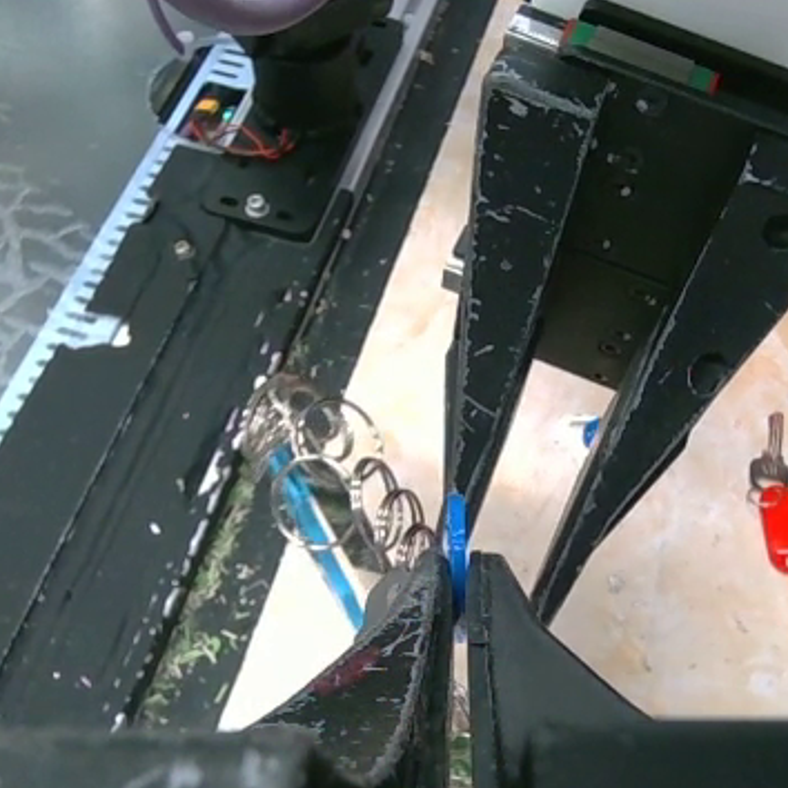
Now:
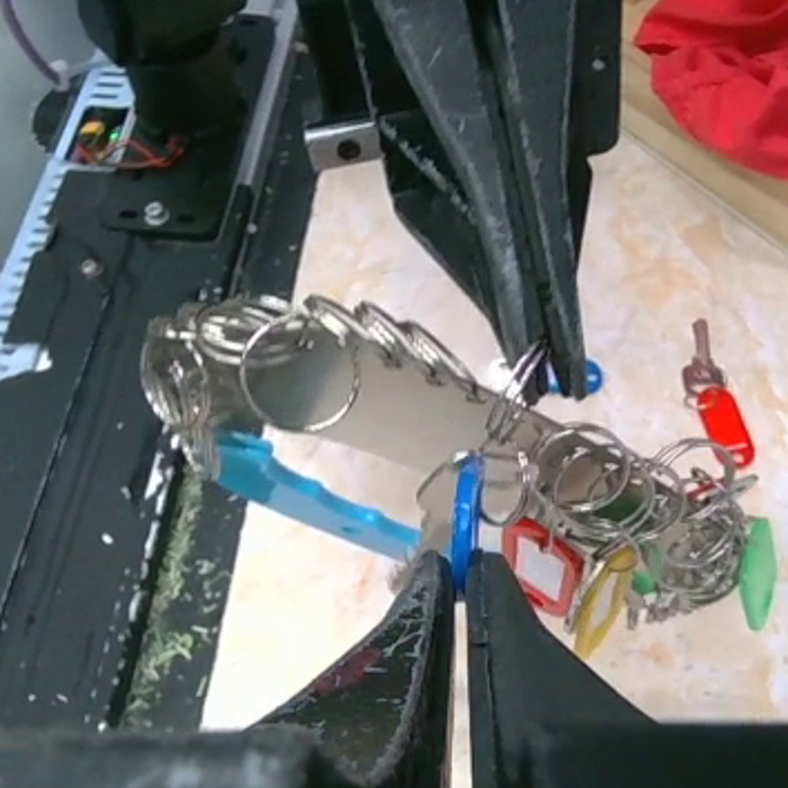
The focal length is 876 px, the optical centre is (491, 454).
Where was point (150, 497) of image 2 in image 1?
[203, 494]
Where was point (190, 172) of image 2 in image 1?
[296, 169]
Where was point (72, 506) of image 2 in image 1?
[126, 489]
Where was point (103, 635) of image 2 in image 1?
[136, 625]
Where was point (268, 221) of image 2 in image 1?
[363, 229]
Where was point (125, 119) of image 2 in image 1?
[241, 101]
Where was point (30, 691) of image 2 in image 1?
[55, 668]
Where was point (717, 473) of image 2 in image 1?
[768, 575]
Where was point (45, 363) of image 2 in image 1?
[123, 339]
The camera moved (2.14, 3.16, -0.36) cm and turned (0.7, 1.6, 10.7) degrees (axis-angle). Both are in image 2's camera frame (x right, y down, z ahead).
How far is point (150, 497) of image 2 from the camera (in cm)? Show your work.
Match in image 1: (203, 494)
Lens distortion: small
With the camera's turn undone = (203, 494) rotated by (-0.7, -1.6, -10.7) degrees = (189, 561)
Parallax in y = 561 - 497 = 64 px
Pixels from centre = 561 - 454 = 107 px
Depth = (focal length * move down - pixels from centre * move ahead) / parallax = (876 * 3.16 - 107 * (-0.36)) / 64 = (2768.16 - (-38.52)) / 64 = 2806.68 / 64 = 43.9 cm
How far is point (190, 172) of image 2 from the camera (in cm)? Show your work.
Match in image 1: (296, 169)
Lens distortion: small
With the camera's turn undone = (296, 169) rotated by (-0.7, -1.6, -10.7) degrees = (222, 222)
Parallax in y = 222 - 172 = 50 px
Pixels from centre = 222 - 454 = -232 px
Depth = (focal length * move down - pixels from centre * move ahead) / parallax = (876 * 3.16 - (-232) * (-0.36)) / 50 = (2768.16 - 83.52) / 50 = 2684.64 / 50 = 53.7 cm
